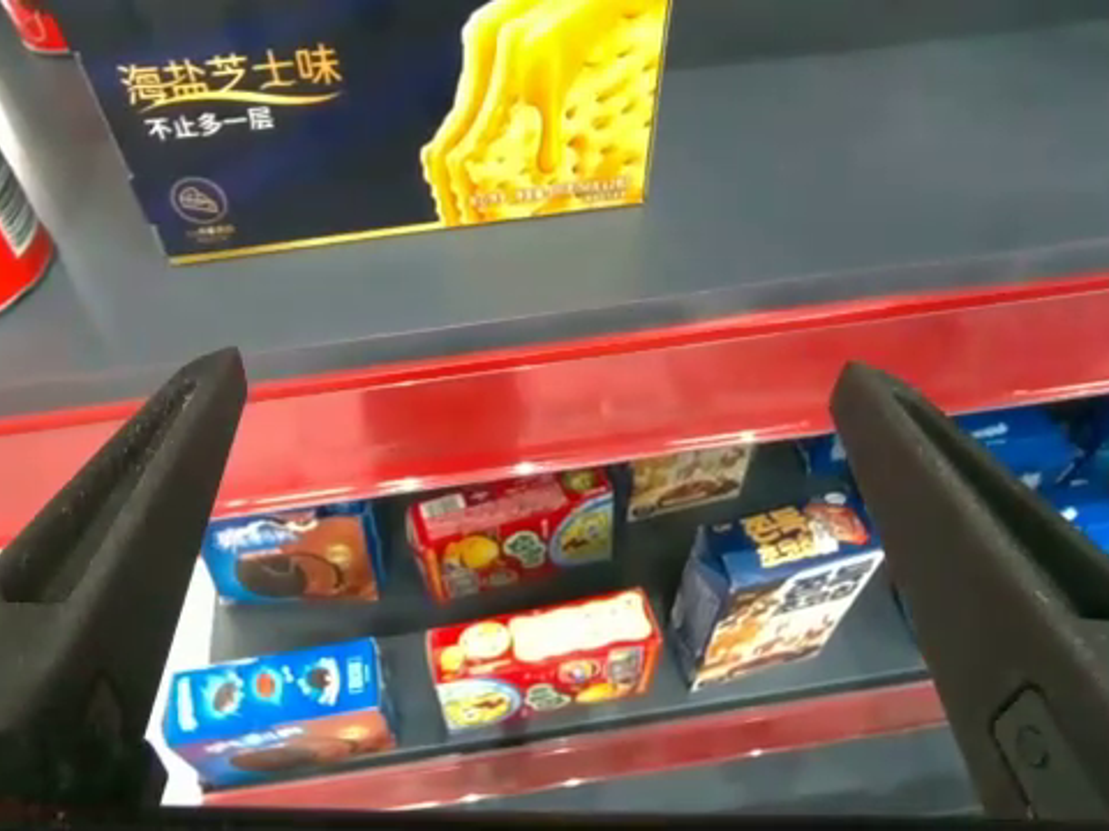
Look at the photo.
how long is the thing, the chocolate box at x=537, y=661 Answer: 14.0 cm.
